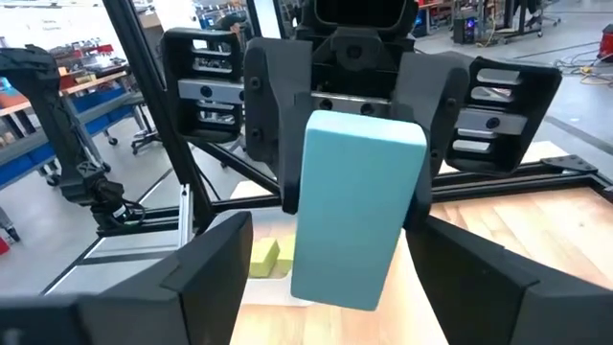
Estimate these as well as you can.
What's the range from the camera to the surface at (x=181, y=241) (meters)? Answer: In camera coordinates, the surface at (x=181, y=241) has a depth of 0.596 m.
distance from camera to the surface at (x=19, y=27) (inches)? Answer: From the lens, the surface at (x=19, y=27) is about 151.8 in away.
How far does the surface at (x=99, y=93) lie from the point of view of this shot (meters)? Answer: The surface at (x=99, y=93) lies at roughly 3.640 m from the camera.
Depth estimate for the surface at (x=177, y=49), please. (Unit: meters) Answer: In this image, the depth of the surface at (x=177, y=49) is roughly 0.152 m.
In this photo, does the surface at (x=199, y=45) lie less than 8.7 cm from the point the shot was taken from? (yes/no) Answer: No.
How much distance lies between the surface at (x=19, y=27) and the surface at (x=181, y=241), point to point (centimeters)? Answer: The Euclidean distance from the surface at (x=19, y=27) to the surface at (x=181, y=241) measures 507.3 cm.
